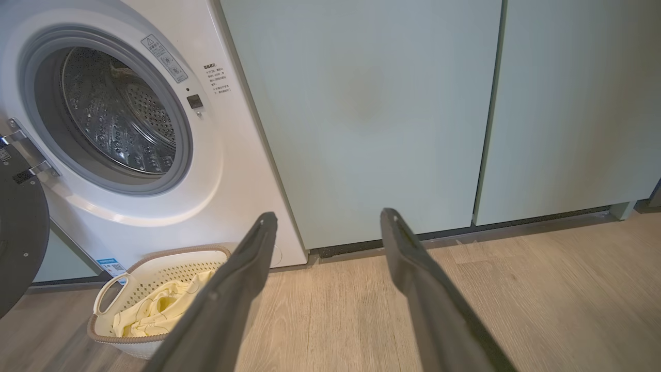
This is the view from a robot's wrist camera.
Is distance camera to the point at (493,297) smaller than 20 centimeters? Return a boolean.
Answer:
False
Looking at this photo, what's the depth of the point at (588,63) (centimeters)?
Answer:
39.7 centimeters.
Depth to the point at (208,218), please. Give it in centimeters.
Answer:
58.0 centimeters.
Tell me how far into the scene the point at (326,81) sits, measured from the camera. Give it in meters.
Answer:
0.415 meters.
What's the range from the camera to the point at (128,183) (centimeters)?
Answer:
55.4 centimeters.
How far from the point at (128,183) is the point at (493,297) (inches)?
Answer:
33.0 inches.
